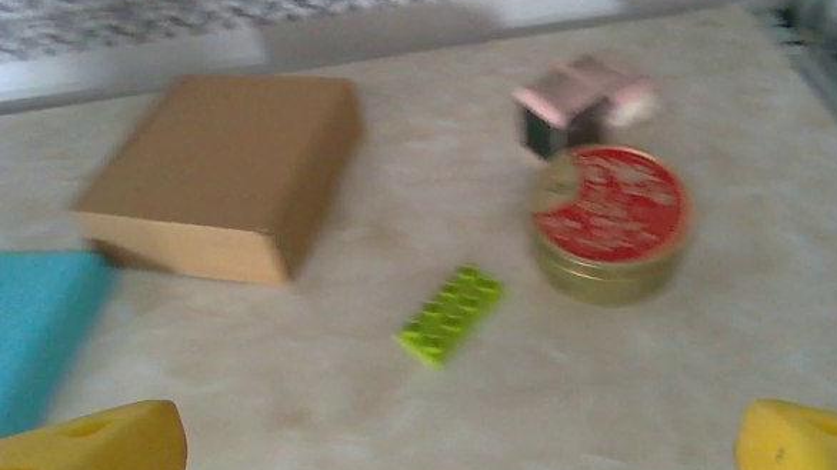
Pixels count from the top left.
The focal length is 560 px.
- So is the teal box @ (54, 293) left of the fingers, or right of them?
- Left
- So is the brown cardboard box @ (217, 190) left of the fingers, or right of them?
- Left
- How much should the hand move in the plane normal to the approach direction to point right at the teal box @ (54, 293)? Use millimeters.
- 252 millimeters left and 122 millimeters down
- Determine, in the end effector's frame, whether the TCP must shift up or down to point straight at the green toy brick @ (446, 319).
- Down
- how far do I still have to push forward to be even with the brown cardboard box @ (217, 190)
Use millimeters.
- 264 millimeters
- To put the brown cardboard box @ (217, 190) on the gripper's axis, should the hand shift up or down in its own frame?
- Down
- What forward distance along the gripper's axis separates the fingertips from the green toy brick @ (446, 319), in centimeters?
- 19.8 centimeters
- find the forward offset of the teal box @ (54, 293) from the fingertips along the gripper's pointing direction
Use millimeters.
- 225 millimeters
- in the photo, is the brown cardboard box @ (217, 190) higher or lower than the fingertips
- Higher
